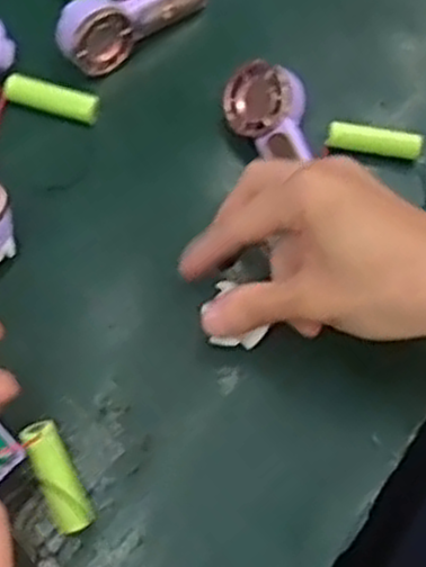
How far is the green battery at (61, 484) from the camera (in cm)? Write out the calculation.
Endpoints: (34, 422), (80, 531)
Actual size ~ 5.2 cm
Size in the image = sqrt((80 - 34)**2 + (531 - 422)**2) = 118 px
Focal length ~ 860 px
Distance = focal length * actual size / size in the image = 860 * 5.2 / 118 = 37.9 cm
